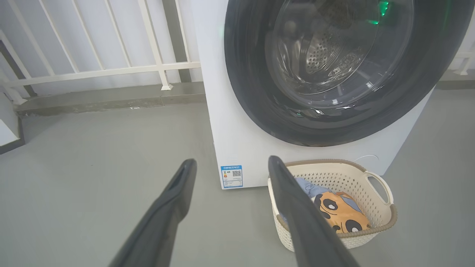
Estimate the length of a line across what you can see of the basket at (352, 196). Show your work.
Real size ≈ 21.9 cm
Endpoints: (325, 159), (379, 232)
Size in the image = √((379 - 325)² + (232 - 159)²) = 91 px
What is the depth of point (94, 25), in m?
0.979
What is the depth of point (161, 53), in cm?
112.3
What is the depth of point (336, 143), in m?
0.479
